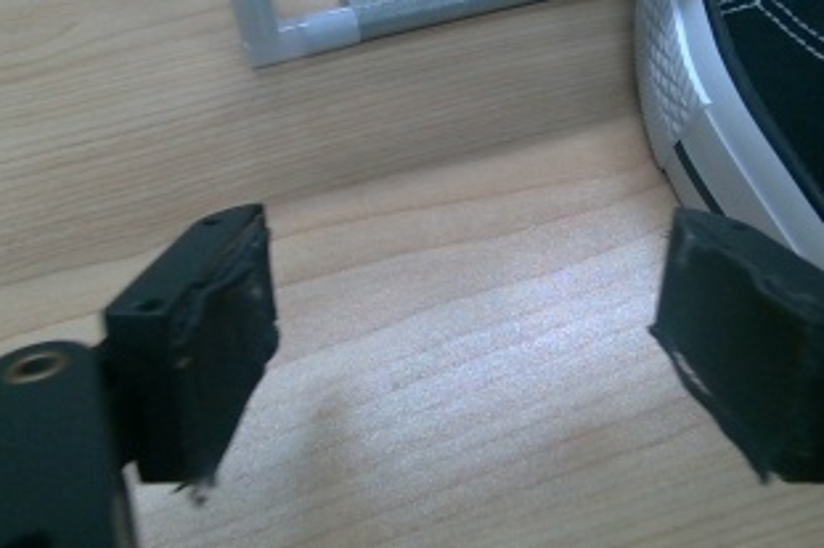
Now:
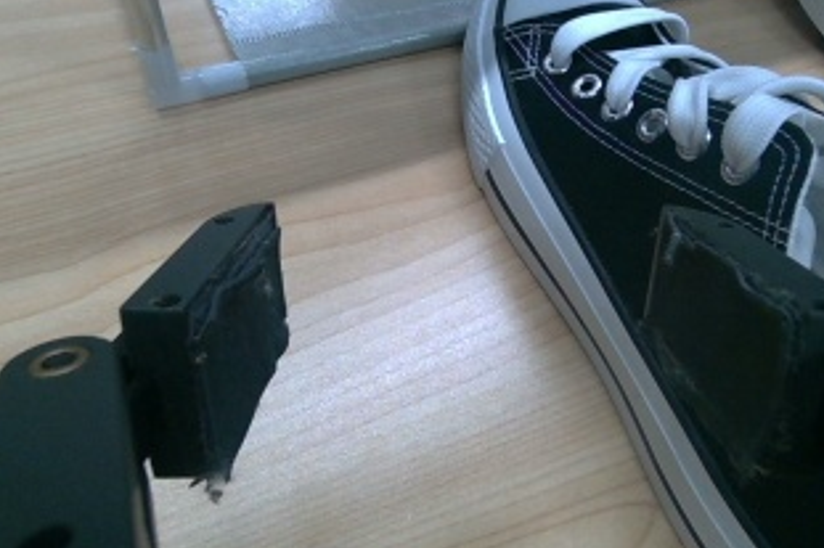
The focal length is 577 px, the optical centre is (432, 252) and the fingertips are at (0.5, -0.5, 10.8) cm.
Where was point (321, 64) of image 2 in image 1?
[451, 10]
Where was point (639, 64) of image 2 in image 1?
out of view
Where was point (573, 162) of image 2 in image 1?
out of view
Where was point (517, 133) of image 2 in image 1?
[733, 88]
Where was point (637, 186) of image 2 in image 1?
out of view
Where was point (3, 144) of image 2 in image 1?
[85, 109]
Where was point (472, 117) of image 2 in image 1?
[657, 70]
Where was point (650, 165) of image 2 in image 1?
out of view
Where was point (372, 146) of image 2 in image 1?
[513, 112]
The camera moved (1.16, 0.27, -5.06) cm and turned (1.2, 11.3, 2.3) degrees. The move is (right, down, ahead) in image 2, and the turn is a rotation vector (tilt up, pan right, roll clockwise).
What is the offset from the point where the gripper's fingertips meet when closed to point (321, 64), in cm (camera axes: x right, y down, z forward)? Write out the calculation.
Same point in image 1: (451, 10)
Lens distortion: small
Corrected for the turn = (451, 10) rotated by (-1.2, -11.3, -2.3) degrees = (327, 22)
Shift in y = 22 - 64 = -42 px
Pixels from centre = 22 - 252 = -230 px
Depth = (focal length * move down - pixels from centre * move ahead) / shift = (577 * 0.27 - (-230) * (-5.06)) / (-42) = (155.79 - 1163.8) / (-42) = -1008.01 / (-42) = 24.0 cm
Right of the camera = (x - centre x) * depth / focal length = (321 - 432) * 24.0 / 577 = -4.6 cm
Down from the camera = (y - centre y) * depth / focal length = (64 - 252) * 24.0 / 577 = -7.8 cm
Offset = (right, down, depth) - fingertips = (-4.6, -7.8, 24.0) - (0.5, -0.5, 10.8) = (-5.1, -7.3, 13.2) cm
Between the fingers? no
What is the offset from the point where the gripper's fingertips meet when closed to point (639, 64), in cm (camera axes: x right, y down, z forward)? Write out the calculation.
Same point in image 1: out of view, so can't triangulate
Depth by eye ~ 18.4 cm
Right of the camera = (x - centre x) * depth / focal length = (639 - 432) * 18.4 / 577 = 6.6 cm
Down from the camera = (y - centre y) * depth / focal length = (64 - 252) * 18.4 / 577 = -6.0 cm
Offset = (right, down, depth) - fingertips = (6.6, -6.0, 18.4) - (0.5, -0.5, 10.8) = (6.1, -5.5, 7.6) cm
Between the fingers? no
